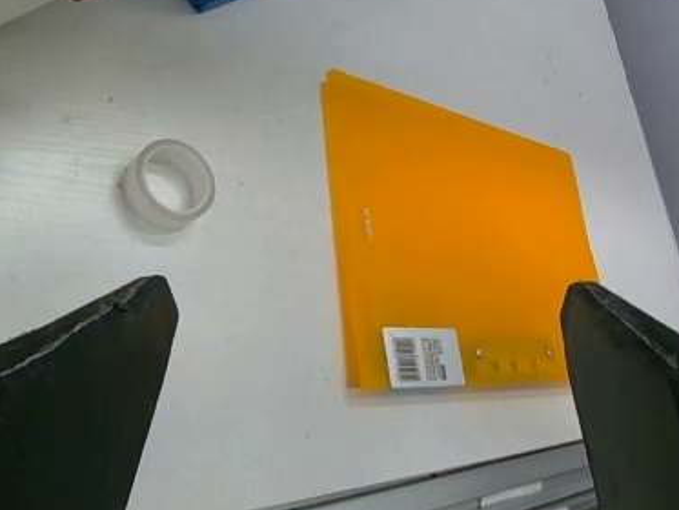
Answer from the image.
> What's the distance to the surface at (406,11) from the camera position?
I'd say 25.0 in.
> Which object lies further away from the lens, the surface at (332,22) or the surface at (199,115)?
The surface at (332,22) is further.
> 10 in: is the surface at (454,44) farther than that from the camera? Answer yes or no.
Yes.
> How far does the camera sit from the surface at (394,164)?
The surface at (394,164) sits about 22.2 in away.
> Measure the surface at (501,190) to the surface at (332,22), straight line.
Estimated: 8.3 in.
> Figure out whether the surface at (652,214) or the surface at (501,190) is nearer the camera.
The surface at (501,190), by the look of it.
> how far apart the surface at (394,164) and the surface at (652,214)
Somewhere around 15.9 in.
